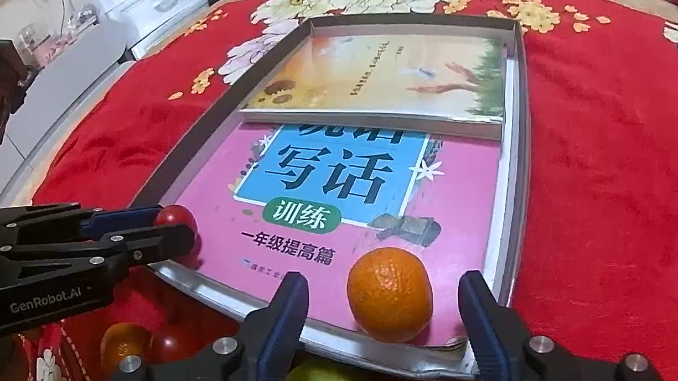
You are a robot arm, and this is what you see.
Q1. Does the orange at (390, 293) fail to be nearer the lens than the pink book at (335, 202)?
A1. no

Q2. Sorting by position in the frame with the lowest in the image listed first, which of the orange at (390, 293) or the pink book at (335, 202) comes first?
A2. the orange

